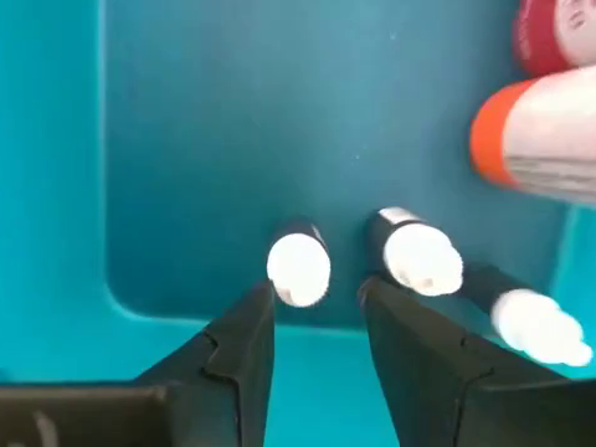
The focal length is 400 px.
As the crow flies, the surface at 96,261 to the orange-bodied bottle near 579,130 is 0.146 metres.
Of the surface at 47,304 and the orange-bodied bottle near 579,130, the one farther from the camera is the surface at 47,304.
In terms of distance to the camera, between the surface at 427,270 and the surface at 128,140 the larger belongs to the surface at 128,140.
The camera's distance to the surface at 590,116 comes out to 0.089 metres.
The camera's distance to the surface at 96,261 comes out to 0.138 metres.
The surface at 214,260 appears at a camera distance of 0.146 metres.
The vector from the surface at 427,270 to the surface at 214,260 has a length of 0.076 metres.
From the viewpoint of this photo, the surface at 279,92 is 0.135 metres away.
